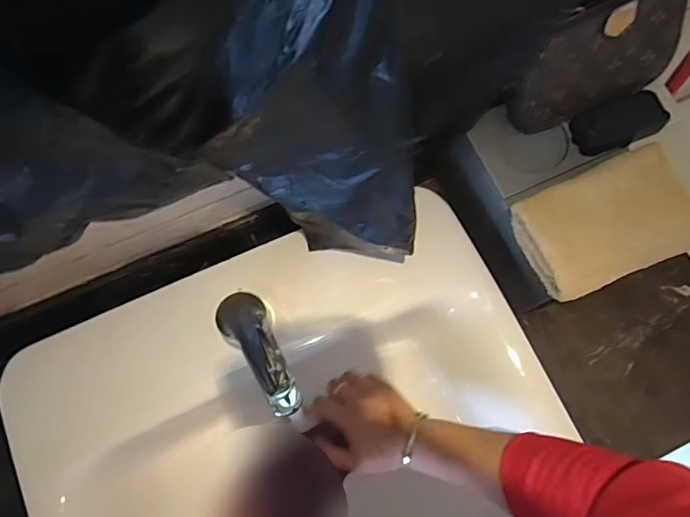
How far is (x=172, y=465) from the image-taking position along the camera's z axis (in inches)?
21.95

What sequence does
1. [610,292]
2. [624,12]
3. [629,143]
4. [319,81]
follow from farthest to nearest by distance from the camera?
[610,292] > [629,143] > [624,12] > [319,81]

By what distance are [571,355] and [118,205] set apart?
0.558 meters

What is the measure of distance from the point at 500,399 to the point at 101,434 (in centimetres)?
45.0

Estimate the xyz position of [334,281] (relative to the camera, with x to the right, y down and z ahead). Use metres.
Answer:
(-0.014, 0.030, 0.628)

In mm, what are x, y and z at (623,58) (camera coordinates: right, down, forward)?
(312, -223, 580)

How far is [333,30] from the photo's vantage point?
298 millimetres

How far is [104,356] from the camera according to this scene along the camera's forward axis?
56.2 centimetres

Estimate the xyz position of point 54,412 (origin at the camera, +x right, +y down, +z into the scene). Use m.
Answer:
(-0.310, 0.165, 0.523)

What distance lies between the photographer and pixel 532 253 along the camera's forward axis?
20.67 inches

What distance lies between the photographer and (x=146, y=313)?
589 mm

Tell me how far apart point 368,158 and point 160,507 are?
0.440 m

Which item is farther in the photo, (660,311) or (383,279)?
(660,311)

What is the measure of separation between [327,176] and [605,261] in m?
0.310

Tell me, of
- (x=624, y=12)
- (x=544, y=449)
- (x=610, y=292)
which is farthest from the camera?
(x=610, y=292)

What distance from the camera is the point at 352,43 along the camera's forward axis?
0.306 metres

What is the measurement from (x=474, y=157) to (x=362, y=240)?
18.5cm

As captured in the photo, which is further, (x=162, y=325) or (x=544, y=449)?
(x=162, y=325)

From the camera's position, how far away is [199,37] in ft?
0.999

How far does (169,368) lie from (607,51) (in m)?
0.612

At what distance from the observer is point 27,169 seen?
0.321 metres

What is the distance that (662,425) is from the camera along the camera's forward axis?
0.638m

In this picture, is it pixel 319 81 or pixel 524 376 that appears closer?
pixel 319 81
